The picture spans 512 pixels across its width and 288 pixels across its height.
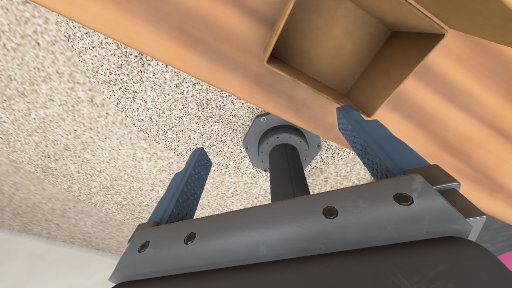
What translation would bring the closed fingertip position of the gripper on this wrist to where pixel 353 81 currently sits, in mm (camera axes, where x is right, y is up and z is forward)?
(91, 60, 38)

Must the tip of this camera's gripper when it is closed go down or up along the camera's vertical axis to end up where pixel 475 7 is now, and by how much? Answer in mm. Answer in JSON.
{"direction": "up", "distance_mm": 47}

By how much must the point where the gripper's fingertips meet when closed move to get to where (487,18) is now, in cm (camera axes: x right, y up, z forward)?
(8.1, 4.5, -8.1)

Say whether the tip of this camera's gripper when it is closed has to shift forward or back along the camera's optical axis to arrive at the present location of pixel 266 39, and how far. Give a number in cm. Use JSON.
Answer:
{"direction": "forward", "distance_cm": 2.2}

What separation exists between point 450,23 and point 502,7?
0.063 m

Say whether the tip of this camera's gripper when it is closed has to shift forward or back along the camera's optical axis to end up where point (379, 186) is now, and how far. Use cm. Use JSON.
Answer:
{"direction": "back", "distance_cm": 9.5}

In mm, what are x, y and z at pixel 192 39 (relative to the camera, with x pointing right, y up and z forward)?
(-61, 100, 178)

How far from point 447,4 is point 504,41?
0.030 m

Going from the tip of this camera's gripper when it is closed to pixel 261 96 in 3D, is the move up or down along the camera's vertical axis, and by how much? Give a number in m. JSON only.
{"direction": "up", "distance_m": 0.048}

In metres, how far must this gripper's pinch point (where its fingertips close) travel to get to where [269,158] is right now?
0.847

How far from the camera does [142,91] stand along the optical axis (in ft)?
3.306

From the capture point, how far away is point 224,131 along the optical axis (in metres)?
1.130

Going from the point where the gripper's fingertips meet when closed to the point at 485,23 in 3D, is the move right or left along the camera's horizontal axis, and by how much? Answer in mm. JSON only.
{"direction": "right", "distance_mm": 87}

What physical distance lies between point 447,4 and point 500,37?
2.7cm

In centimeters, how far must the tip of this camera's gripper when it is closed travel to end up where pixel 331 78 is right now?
10.0

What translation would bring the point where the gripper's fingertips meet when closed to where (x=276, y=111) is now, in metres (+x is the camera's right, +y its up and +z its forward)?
(0.014, 0.033, 0.062)

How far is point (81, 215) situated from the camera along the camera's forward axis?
163.8 centimetres

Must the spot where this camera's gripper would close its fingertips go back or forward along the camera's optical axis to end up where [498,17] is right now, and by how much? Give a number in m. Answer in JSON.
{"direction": "back", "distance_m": 0.087}

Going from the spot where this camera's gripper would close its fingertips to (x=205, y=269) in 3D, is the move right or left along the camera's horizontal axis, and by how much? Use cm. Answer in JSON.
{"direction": "left", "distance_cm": 2.6}

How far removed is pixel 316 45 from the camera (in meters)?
0.175
